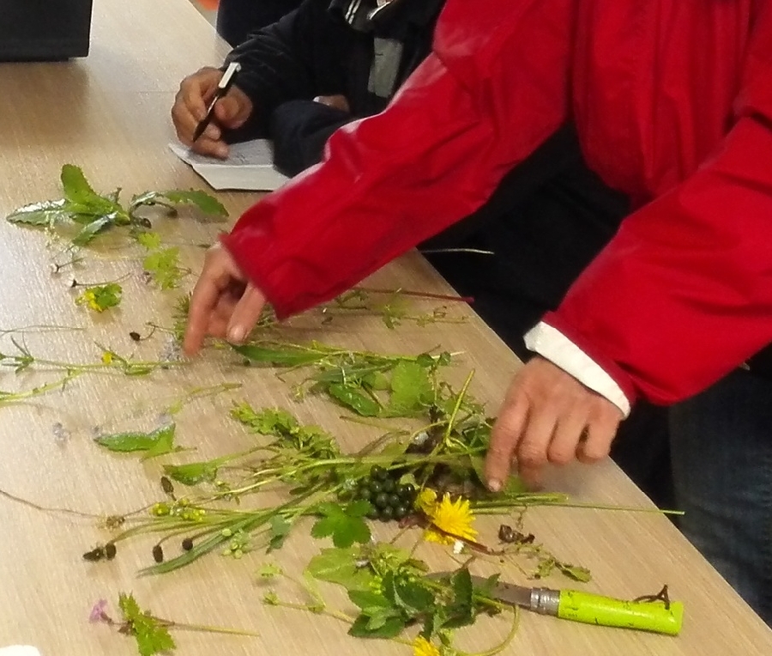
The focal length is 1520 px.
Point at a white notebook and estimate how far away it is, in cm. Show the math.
Pixel: (237, 167)
Opposite edges: (171, 151), (288, 178)
Size in pixels = √((288 - 171)² + (178 - 151)²) = 120 px
Actual size ≈ 13.9 cm
Depth = focal length · actual size / size in pixels = 1520 · 13.9 / 120 = 176.1 cm
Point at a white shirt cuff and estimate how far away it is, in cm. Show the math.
Pixel: (575, 362)
Opposite edges: (531, 329), (629, 405)
Size in pixels = √((629 - 531)² + (405 - 329)²) = 124 px
Actual size ≈ 10.3 cm
Depth = focal length · actual size / size in pixels = 1520 · 10.3 / 124 = 126.3 cm
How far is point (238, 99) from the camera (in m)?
1.855
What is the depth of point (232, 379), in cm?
142.1
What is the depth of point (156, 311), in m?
1.491
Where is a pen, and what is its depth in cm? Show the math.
Pixel: (217, 96)
Opposite edges: (193, 142), (237, 62)
Size in pixels = √((237 - 193)² + (142 - 62)²) = 91 px
Actual size ≈ 11.1 cm
Depth = focal length · actual size / size in pixels = 1520 · 11.1 / 91 = 185.4 cm
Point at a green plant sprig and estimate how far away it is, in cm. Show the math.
Pixel: (105, 207)
Opposite edges: (7, 217), (220, 203)
Size in pixels = √((220 - 7)² + (217 - 203)²) = 213 px
Actual size ≈ 22.5 cm
Depth = focal length · actual size / size in pixels = 1520 · 22.5 / 213 = 160.6 cm
